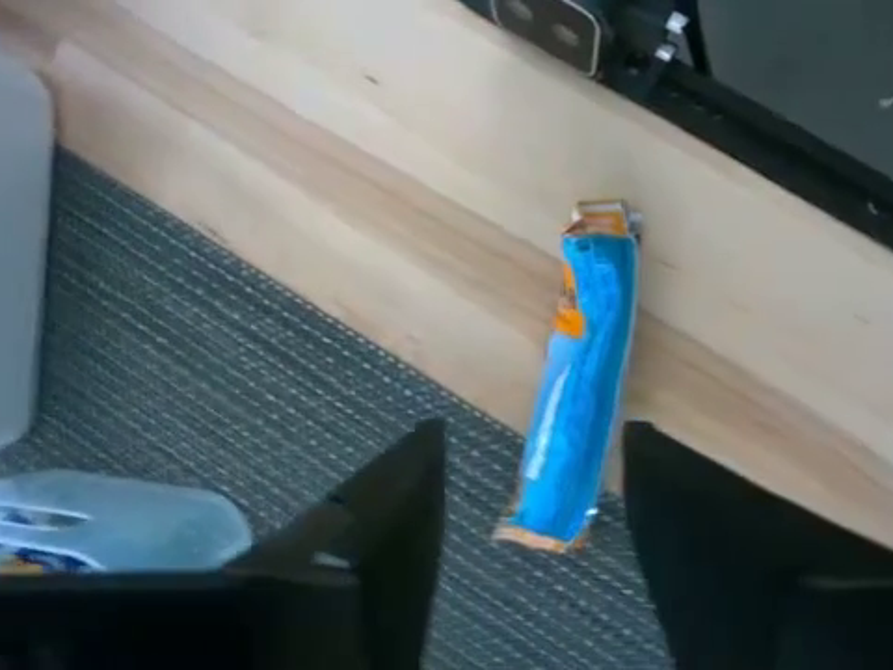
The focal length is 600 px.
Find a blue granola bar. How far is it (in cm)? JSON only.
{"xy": [583, 380], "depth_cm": 20.9}
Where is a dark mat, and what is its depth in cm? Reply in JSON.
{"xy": [214, 354], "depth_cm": 25.7}
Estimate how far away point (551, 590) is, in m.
0.24
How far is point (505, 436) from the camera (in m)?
0.24
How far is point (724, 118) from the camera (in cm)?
21.3
